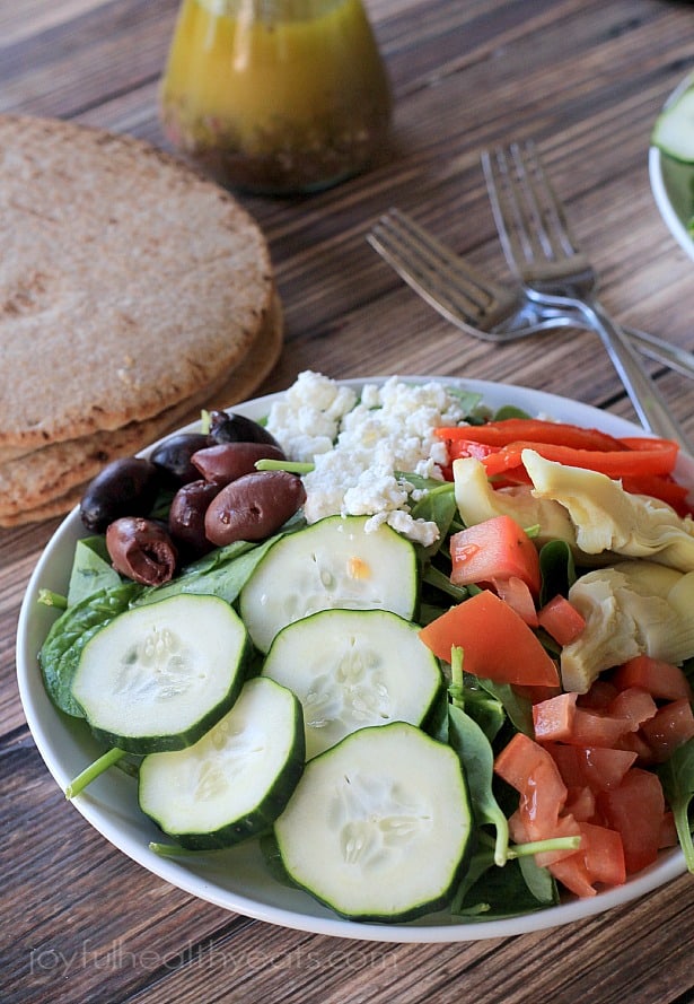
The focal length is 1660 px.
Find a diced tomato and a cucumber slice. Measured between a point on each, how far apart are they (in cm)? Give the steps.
Diced tomato: pixel (491, 642), depth ≈ 42.8 cm
Cucumber slice: pixel (378, 826), depth ≈ 40.4 cm
Difference across the image ≈ 5.2 cm
Depth difference = 42.8 - 40.4 = 2.4 cm
Total distance = √(difference across the image² + depth difference²) = √(5.2² + 2.4²) = 5.7 cm
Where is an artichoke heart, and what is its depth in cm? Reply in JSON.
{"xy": [507, 504], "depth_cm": 46.2}
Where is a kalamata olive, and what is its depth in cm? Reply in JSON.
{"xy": [253, 506], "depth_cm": 46.9}
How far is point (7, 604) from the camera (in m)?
0.552
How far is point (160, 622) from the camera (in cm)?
44.3
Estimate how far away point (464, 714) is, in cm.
42.2
